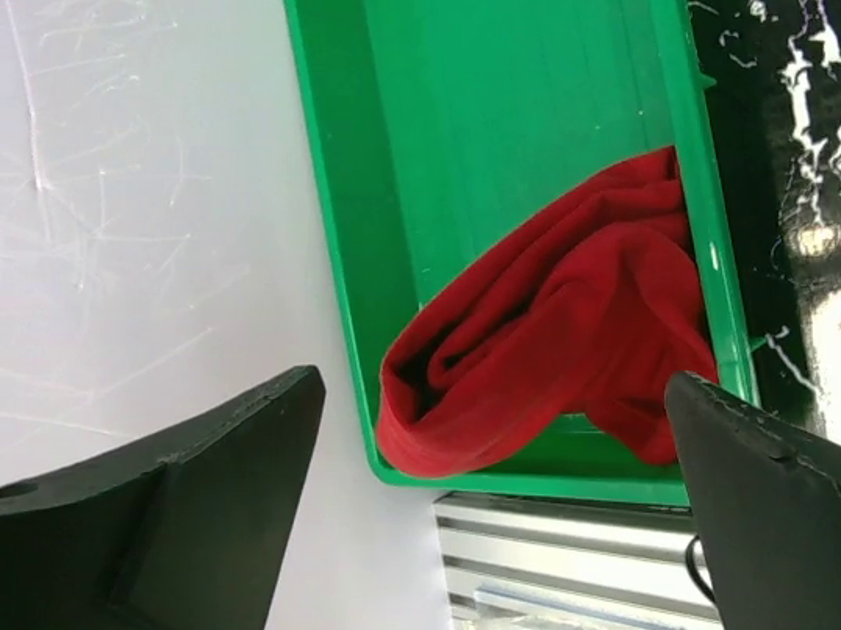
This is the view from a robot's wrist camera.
1. What's nearer the fingertips, the green tray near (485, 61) or the red cloth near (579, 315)?
red cloth
